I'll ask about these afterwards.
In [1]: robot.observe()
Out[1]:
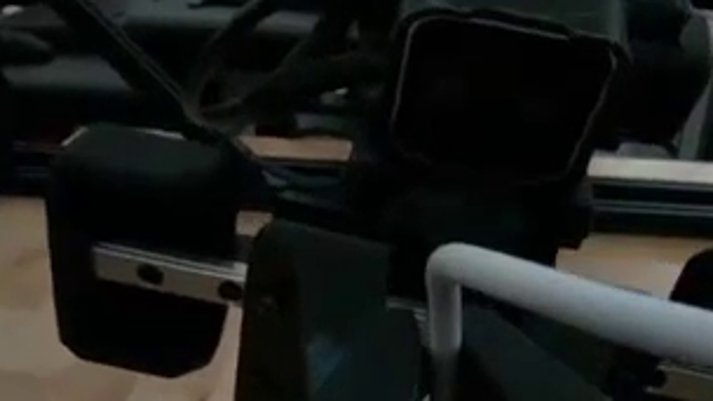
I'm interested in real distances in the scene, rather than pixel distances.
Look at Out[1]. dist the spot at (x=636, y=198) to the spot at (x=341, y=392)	49.4 cm.
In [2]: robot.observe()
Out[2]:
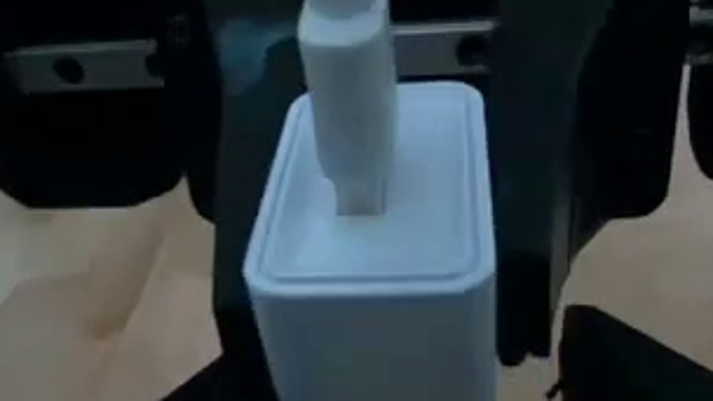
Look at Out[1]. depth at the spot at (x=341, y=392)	7.6 cm.
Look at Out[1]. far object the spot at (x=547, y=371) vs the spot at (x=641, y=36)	The spot at (x=641, y=36).
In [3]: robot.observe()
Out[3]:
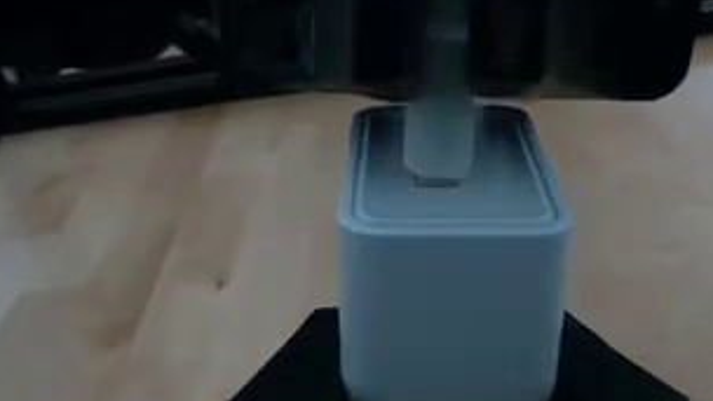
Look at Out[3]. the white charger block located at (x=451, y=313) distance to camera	7.7 cm.
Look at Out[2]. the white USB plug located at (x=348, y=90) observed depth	7.0 cm.
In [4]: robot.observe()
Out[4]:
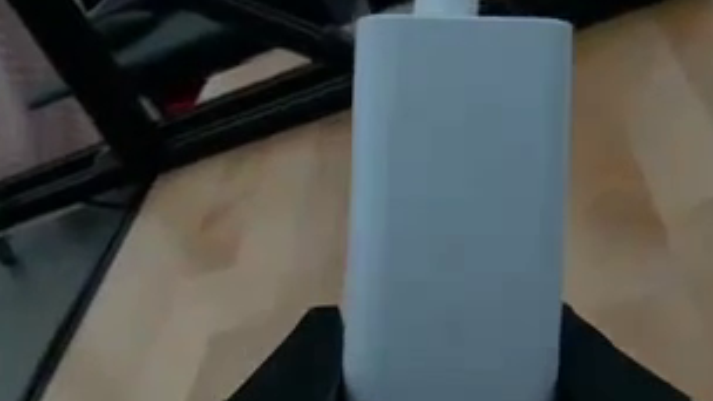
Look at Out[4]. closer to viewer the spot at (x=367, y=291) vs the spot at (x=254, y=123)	The spot at (x=367, y=291).
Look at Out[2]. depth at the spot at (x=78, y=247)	44.6 cm.
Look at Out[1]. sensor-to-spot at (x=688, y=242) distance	49.1 cm.
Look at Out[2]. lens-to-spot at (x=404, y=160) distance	8.0 cm.
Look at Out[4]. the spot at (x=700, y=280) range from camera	32.4 cm.
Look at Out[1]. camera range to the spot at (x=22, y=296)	38.9 cm.
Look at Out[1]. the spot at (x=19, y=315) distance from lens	37.4 cm.
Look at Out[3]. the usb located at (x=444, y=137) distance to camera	7.9 cm.
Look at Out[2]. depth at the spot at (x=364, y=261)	7.2 cm.
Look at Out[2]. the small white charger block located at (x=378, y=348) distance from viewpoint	7.4 cm.
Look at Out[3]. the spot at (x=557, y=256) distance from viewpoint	7.6 cm.
